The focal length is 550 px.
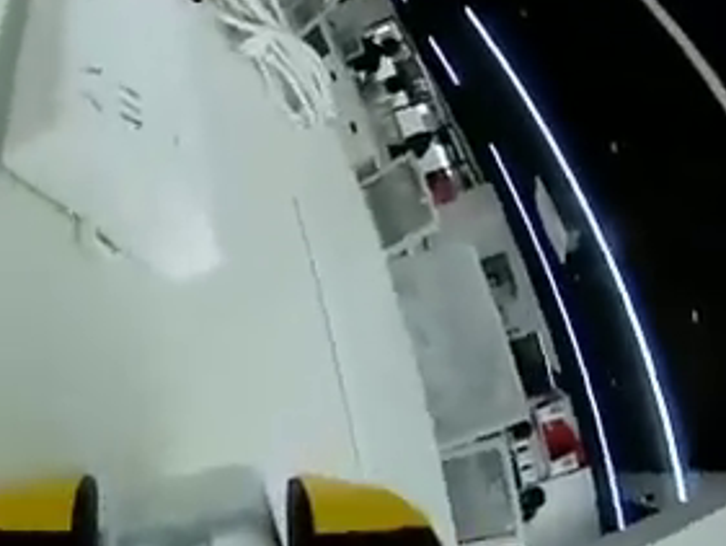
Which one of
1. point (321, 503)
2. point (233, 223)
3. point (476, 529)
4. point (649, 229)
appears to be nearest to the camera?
point (321, 503)

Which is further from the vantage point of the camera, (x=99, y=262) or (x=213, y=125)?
(x=213, y=125)

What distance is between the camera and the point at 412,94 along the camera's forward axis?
5.195 meters

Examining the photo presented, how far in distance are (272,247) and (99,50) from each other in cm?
22.7

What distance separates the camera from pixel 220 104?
0.377 metres

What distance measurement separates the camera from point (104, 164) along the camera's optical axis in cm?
14.0

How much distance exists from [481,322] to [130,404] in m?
1.176

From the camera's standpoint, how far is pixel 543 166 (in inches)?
201.76

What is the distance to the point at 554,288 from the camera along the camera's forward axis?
209.15 inches

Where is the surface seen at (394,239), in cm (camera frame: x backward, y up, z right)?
(-265.8, 16.0, 15.3)

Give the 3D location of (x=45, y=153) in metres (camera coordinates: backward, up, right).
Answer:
(-0.128, 0.033, -0.086)

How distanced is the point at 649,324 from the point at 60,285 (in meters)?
5.151

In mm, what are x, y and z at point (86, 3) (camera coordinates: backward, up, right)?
(-159, 97, -93)

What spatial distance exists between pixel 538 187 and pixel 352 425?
5.119 m

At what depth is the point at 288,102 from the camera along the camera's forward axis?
60.0 centimetres

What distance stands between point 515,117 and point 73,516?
5590mm

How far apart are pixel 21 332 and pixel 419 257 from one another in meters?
1.255

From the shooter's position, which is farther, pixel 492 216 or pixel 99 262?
pixel 492 216

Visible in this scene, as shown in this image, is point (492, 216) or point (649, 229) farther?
point (492, 216)

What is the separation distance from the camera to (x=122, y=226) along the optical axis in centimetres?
16.6

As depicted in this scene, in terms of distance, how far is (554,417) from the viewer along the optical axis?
554.2 centimetres

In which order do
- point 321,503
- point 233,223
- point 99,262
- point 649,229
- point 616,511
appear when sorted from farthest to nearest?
point 616,511 → point 649,229 → point 233,223 → point 99,262 → point 321,503

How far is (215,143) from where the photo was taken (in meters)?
0.335
